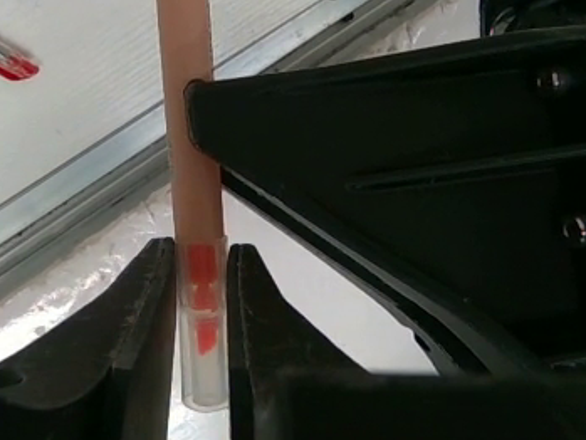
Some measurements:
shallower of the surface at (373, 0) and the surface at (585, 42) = The surface at (585, 42)
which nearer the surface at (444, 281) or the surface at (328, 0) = The surface at (444, 281)
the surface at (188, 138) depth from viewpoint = 4.9 in
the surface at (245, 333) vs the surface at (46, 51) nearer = The surface at (245, 333)
